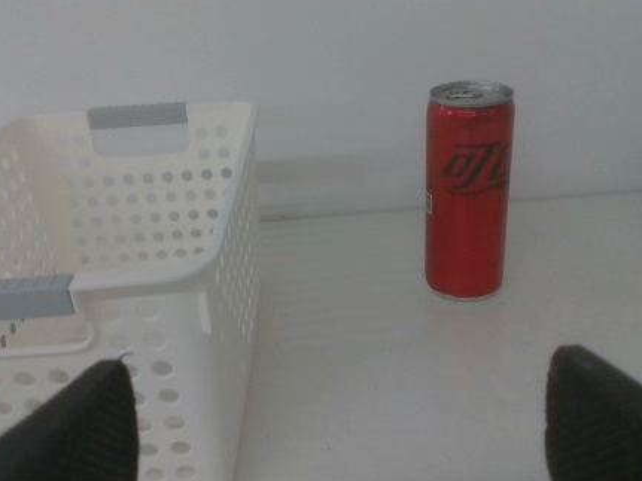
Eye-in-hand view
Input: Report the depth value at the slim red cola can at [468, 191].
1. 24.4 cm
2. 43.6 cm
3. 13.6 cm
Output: 2.
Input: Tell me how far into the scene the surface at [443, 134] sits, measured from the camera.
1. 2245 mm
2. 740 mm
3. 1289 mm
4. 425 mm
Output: 4.
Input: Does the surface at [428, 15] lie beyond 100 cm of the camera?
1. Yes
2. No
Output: 2.
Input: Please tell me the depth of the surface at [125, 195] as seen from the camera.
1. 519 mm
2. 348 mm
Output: 1.
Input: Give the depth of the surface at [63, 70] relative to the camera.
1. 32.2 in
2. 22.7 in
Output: 2.
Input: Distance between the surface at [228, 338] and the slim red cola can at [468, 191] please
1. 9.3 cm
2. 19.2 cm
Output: 2.
